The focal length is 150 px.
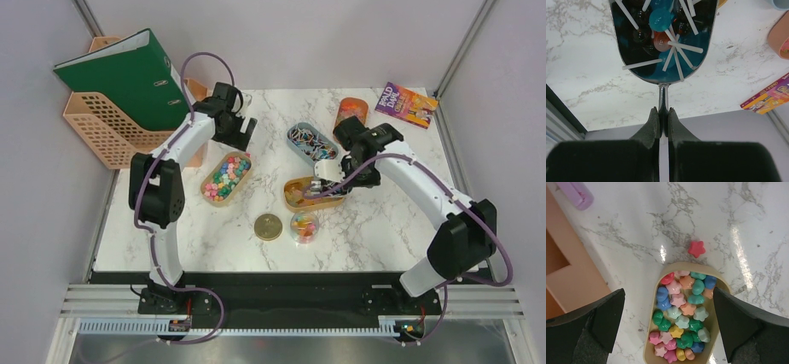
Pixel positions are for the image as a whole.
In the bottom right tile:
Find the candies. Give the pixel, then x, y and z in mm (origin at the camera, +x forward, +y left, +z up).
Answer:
[681, 315], at (247, -23, -68)

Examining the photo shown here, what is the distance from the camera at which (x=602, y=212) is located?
8.38 inches

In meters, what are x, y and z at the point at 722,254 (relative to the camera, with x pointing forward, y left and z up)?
(0.218, -0.078, 0.026)

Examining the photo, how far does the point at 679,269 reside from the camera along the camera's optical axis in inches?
7.43

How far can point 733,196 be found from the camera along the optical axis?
0.627 feet

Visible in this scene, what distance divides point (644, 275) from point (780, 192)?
0.21m

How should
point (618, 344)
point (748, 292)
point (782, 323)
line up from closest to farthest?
1. point (782, 323)
2. point (748, 292)
3. point (618, 344)

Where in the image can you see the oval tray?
(677, 266)

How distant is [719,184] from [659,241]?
0.342ft

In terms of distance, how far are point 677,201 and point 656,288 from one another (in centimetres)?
11.8

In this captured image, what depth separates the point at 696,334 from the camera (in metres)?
0.25

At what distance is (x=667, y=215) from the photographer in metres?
0.21

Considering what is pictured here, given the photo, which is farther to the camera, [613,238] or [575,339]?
[613,238]

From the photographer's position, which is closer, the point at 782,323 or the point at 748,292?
the point at 782,323

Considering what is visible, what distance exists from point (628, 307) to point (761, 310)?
21.6 cm

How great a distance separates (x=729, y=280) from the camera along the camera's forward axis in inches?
9.10

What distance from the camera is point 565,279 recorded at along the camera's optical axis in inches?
7.17

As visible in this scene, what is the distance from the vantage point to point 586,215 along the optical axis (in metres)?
0.22

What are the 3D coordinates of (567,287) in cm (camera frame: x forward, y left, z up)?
(18.0, 11.6, -1.7)
